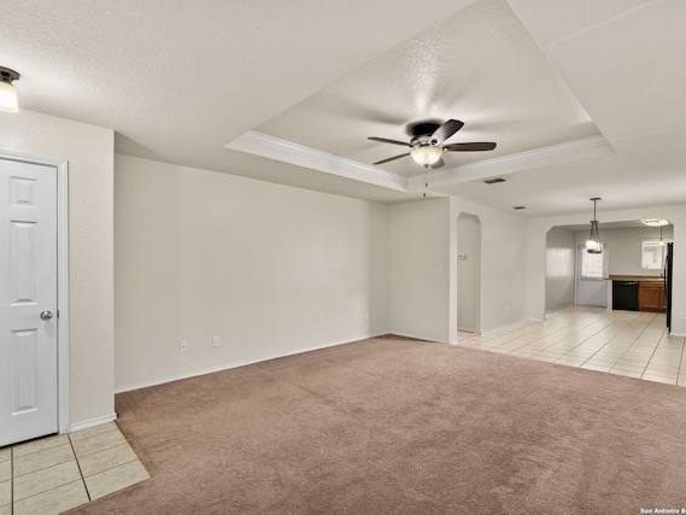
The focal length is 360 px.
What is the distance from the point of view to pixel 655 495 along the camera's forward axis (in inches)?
78.8

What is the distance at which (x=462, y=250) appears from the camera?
7091 millimetres

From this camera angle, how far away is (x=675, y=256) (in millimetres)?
6332

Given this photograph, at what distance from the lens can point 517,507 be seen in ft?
6.36

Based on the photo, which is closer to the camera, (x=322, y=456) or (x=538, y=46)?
(x=538, y=46)

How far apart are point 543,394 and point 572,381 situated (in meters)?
0.66

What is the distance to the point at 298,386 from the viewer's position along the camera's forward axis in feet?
12.8

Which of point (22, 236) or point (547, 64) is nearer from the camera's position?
point (547, 64)

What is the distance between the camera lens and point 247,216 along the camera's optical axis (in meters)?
4.72

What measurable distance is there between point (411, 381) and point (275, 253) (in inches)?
95.3

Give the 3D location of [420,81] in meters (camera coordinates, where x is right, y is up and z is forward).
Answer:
(0.56, 1.26, 2.58)

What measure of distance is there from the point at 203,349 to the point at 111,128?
2.50m

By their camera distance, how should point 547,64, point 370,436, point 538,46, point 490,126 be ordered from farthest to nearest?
point 490,126 > point 370,436 > point 547,64 > point 538,46

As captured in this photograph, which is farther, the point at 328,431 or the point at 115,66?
the point at 328,431

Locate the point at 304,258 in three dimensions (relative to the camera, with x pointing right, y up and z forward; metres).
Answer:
(-0.55, -0.02, 5.33)

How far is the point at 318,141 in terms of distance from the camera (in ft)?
12.7

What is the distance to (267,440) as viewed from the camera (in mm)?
2732

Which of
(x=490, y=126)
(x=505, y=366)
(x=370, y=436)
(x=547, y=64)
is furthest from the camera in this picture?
(x=505, y=366)

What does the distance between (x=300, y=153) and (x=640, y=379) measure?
4.64 meters

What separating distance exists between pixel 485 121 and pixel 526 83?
699mm

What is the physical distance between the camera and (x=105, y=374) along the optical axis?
3.08 metres

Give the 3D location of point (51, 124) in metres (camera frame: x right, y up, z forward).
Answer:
(-2.22, 1.01, 2.86)

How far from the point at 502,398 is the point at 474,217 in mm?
3917
